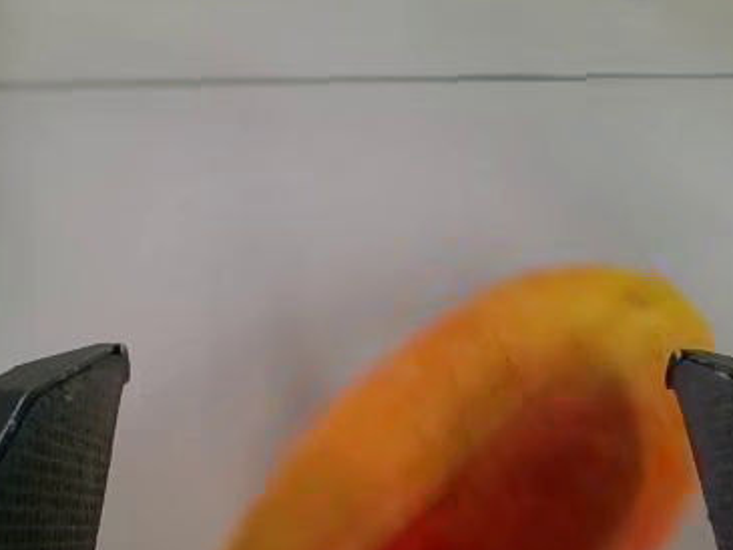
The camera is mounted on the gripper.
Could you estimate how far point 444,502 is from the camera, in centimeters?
The depth is 10.0 cm.
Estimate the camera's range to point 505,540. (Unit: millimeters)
I'd say 99 mm.
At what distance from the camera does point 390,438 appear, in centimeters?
That's 10.7 cm.
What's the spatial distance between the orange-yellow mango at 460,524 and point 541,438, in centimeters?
Just about 1.6 cm.
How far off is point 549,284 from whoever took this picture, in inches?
Roughly 5.0 in.
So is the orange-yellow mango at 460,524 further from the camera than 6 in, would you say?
No.
